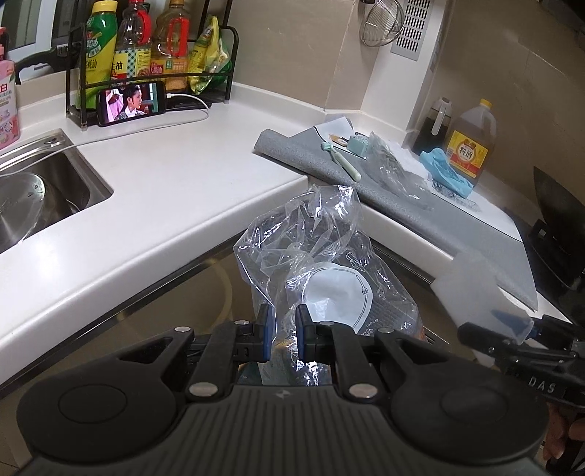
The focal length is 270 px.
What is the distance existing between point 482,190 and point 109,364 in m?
0.90

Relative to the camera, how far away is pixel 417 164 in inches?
18.97

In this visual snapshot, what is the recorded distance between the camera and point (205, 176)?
1.090ft

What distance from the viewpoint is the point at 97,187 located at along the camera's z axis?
281 millimetres

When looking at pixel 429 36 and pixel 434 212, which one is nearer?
pixel 434 212

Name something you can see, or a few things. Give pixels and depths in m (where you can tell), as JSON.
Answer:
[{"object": "dark stovetop", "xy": [539, 268]}, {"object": "steel sink", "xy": [55, 190], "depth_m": 0.282}, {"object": "phone", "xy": [132, 102], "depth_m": 0.447}, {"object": "clear plastic bag", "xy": [303, 238]}, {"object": "white face mask", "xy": [336, 293], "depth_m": 0.203}]

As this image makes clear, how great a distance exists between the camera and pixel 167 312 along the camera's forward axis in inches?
11.43

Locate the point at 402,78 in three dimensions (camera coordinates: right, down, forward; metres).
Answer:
(0.326, -0.461, 0.601)

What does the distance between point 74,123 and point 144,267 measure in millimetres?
493

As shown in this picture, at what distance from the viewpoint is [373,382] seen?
6.2 cm

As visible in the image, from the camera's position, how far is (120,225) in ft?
0.75

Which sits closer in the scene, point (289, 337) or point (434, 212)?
point (289, 337)

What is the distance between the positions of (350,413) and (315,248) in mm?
160

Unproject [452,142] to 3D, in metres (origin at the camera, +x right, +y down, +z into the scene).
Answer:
(0.473, -0.289, 0.627)

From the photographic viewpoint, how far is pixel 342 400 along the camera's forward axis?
0.06 m

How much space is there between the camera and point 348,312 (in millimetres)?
204

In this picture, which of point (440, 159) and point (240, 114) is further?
point (240, 114)
